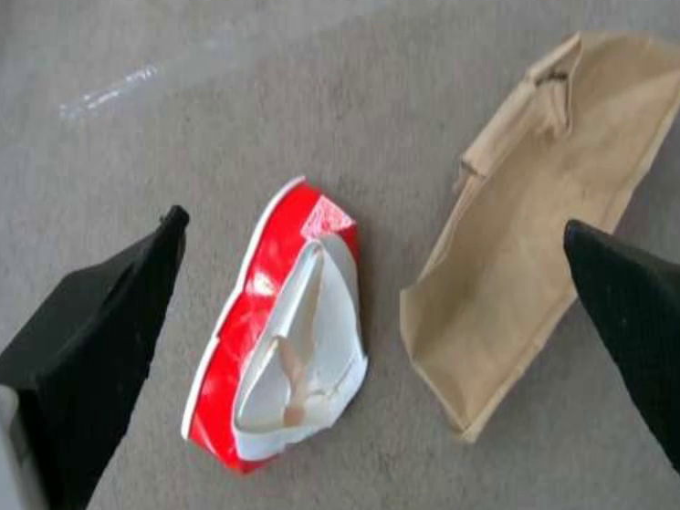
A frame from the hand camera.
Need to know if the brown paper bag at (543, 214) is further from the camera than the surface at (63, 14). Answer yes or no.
No.
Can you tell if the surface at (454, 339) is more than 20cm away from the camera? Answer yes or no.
Yes.
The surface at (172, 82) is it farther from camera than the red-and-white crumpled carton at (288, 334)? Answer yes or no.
Yes.
